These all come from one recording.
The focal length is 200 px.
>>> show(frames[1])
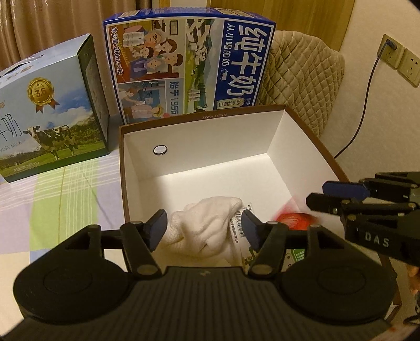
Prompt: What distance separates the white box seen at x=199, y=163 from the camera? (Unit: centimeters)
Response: I'd say 32.0 centimetres.

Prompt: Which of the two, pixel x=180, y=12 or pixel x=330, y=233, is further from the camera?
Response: It's pixel x=180, y=12.

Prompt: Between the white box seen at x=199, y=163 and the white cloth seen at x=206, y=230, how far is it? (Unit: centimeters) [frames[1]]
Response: Just about 13.4 centimetres.

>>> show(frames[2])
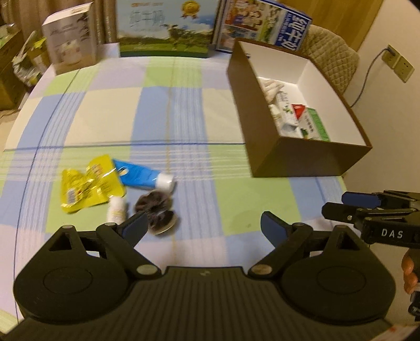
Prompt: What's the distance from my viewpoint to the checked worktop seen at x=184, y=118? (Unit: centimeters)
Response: The camera is 39.7 centimetres from the checked worktop seen at x=184, y=118.

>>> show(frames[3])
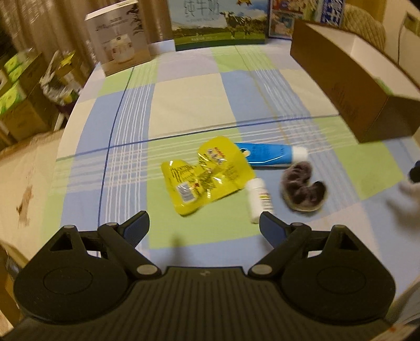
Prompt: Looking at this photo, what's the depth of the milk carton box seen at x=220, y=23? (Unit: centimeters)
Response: The depth is 43.4 centimetres.

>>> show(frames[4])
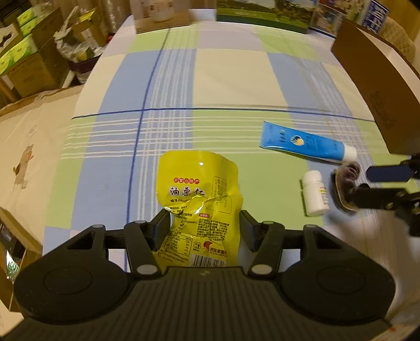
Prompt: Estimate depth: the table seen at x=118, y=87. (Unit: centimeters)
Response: I'd say 28.8 centimetres.

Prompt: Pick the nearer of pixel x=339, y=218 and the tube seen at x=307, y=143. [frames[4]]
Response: Pixel x=339, y=218 sits closer.

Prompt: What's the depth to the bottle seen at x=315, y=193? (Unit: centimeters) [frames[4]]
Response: Roughly 18.6 centimetres.

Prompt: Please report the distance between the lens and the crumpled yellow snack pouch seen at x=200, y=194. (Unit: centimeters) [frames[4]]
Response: Maybe 14.2 centimetres.

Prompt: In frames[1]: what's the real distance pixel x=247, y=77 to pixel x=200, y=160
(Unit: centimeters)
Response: I'd say 18.2 centimetres.

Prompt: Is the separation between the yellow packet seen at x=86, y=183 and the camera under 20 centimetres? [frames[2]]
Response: No

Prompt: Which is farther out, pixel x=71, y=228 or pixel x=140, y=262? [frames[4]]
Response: Pixel x=71, y=228 sits farther back.

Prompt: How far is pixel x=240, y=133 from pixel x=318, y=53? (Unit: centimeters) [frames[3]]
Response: Roughly 27.9 centimetres.

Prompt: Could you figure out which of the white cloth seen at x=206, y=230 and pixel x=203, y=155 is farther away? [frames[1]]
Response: Pixel x=203, y=155 is more distant.

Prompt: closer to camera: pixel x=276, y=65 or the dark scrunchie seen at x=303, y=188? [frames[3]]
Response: It's the dark scrunchie seen at x=303, y=188.

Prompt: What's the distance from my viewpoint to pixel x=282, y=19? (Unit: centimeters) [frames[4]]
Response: It's 39.5 centimetres away.

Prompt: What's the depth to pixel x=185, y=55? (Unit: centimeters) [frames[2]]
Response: It's about 52.8 centimetres away.

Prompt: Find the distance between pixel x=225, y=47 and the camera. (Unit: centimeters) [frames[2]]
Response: Estimated at 56.6 centimetres.

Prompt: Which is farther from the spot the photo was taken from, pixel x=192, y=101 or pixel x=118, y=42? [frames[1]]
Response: Pixel x=192, y=101 is more distant.

